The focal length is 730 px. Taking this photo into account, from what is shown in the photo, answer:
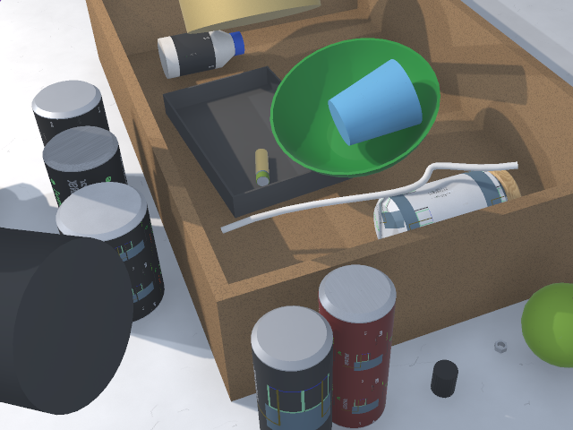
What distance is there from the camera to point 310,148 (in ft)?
2.549

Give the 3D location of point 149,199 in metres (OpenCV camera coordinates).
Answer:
(-0.146, -0.017, 0.781)

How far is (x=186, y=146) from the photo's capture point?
84.6cm

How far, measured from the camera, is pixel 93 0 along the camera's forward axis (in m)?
0.874

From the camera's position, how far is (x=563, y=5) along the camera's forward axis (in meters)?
1.091

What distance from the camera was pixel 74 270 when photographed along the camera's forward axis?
24.5cm

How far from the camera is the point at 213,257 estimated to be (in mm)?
541

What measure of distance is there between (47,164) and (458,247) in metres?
0.356

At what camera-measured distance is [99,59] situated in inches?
39.36

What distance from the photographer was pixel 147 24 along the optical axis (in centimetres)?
99.3

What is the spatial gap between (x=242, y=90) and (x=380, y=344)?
0.507 m

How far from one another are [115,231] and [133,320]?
102 millimetres

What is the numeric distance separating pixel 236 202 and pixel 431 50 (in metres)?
0.353

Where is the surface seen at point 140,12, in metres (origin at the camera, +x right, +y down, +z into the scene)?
(-0.196, -0.271, 0.978)

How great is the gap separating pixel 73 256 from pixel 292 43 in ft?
2.696

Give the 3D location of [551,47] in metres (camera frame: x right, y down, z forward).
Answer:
(0.366, -0.230, 0.997)

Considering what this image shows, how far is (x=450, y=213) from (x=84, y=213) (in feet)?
1.046

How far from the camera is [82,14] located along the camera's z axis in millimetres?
1114
